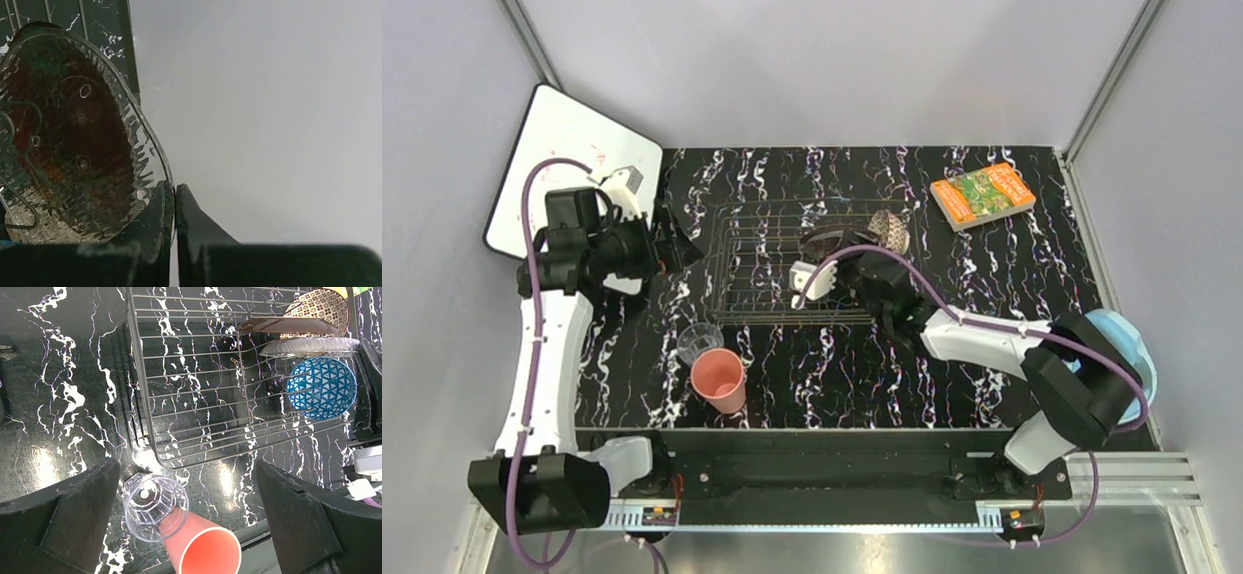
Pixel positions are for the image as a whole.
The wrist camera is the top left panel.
Question: I'm wondering how far the plate at (73, 152) is from point (70, 179). Answer in a sentence.
Answer: My estimate is 1.7 centimetres.

Question: Measure how far point (78, 165) and point (244, 176) are from each other. Answer in a sentence.
Answer: I'd say 44.6 centimetres.

Question: Tell me how far it is between point (296, 31) and point (218, 200). Tell me briefly.
Answer: Roughly 33.0 centimetres in a straight line.

Question: For this image, is the plate at (73, 152) less than 20 centimetres away from the camera? (yes/no)
Answer: yes

Question: How far is point (70, 179) from where the picture was taken? Answer in a sentence.
Answer: Point (70, 179) sits about 16.2 centimetres away.

Question: Of point (218, 200) and point (78, 165), which is a longer way from the camera? Answer in a sentence.
Answer: Point (218, 200) is deeper.

Question: Report the depth value at point (296, 31). Tell me briefly.
Answer: 46.9 centimetres.

Question: Okay, point (244, 176) versus point (32, 95): which one's closer to the camera? Tell me briefly.
Answer: Should be point (32, 95).

